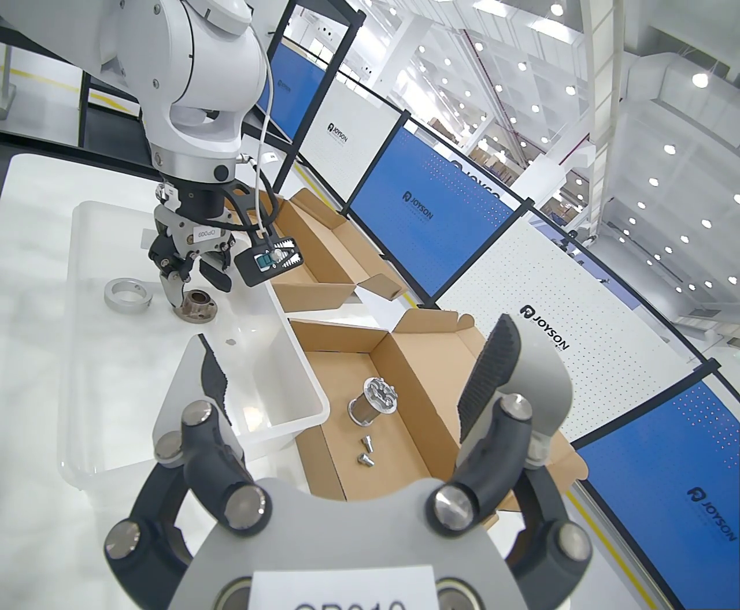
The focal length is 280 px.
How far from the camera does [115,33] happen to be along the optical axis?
0.182 m

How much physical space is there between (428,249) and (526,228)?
890mm

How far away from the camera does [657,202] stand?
4264 mm

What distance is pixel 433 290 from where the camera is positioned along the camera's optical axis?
2577 millimetres

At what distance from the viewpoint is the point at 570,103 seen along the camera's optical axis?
3.932 meters

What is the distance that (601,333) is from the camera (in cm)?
160.3

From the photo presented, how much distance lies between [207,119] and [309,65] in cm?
464.5

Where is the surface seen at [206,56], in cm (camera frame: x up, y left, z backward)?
(17.9, 11.3, -18.7)

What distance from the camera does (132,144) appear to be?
58.31 inches

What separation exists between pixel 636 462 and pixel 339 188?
12.378 feet

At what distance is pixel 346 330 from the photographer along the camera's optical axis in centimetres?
44.7

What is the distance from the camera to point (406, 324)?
0.497m

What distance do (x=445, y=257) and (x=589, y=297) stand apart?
1.157 metres

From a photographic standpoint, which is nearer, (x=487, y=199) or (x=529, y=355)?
(x=529, y=355)

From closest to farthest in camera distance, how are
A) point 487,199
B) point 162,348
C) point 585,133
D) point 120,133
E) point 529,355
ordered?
point 529,355, point 162,348, point 120,133, point 487,199, point 585,133

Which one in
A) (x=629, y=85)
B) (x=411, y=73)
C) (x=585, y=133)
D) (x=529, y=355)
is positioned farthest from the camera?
(x=411, y=73)

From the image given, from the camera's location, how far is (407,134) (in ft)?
10.122

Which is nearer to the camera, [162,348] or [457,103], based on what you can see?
[162,348]

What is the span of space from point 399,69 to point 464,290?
5005 millimetres

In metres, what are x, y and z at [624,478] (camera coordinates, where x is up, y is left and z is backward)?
(-1.008, -1.502, -1.455)

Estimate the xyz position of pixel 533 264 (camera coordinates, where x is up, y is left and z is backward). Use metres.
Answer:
(0.259, -1.221, -1.938)

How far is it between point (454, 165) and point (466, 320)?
2.566m

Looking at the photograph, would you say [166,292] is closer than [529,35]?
Yes
